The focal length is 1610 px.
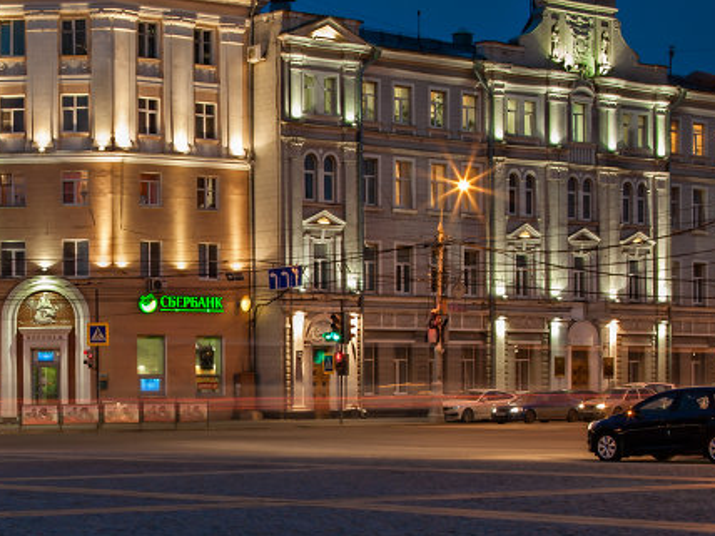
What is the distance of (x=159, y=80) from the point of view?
211 feet

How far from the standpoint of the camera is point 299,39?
67.4 m

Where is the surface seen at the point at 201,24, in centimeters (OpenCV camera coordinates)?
(-631, -982, 6553)

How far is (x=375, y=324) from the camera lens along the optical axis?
69950 mm

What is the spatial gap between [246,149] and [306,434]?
21.2m

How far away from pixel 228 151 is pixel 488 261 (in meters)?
14.9

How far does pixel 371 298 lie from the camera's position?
69.8m

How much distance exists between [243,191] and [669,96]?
26.5 meters

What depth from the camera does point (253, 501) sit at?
2006cm

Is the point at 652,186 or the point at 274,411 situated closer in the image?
the point at 274,411

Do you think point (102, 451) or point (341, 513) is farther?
point (102, 451)

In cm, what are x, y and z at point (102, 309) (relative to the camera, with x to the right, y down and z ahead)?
(-985, 157, 6204)

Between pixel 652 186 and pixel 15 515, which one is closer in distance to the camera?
pixel 15 515

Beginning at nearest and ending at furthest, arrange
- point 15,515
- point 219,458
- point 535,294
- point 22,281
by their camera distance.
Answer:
point 15,515, point 219,458, point 22,281, point 535,294

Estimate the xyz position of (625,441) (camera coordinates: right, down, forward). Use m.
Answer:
(5.23, 3.45, 32.71)

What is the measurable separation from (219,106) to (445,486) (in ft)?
145

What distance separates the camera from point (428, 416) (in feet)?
229

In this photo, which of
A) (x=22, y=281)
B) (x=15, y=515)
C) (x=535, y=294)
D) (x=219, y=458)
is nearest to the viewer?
(x=15, y=515)

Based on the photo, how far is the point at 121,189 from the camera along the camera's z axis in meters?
62.6

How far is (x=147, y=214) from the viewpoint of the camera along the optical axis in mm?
63382

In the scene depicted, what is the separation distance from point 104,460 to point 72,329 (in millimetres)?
31022

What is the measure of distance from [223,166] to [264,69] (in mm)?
4629

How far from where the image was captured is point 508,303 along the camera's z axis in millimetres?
74877
